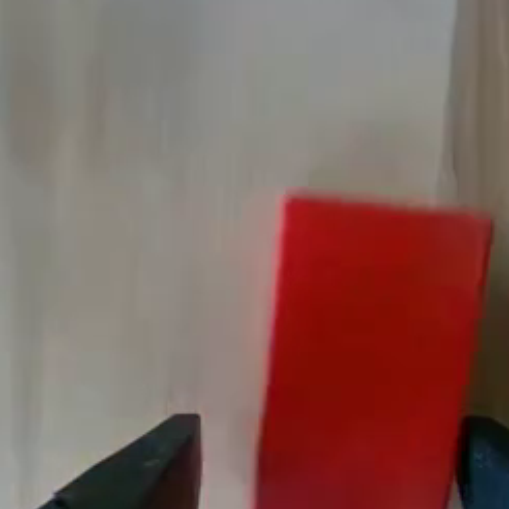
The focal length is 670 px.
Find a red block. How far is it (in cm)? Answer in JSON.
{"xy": [369, 392], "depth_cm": 9.4}
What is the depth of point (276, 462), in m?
0.10
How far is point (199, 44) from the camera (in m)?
0.10
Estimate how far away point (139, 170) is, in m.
0.10
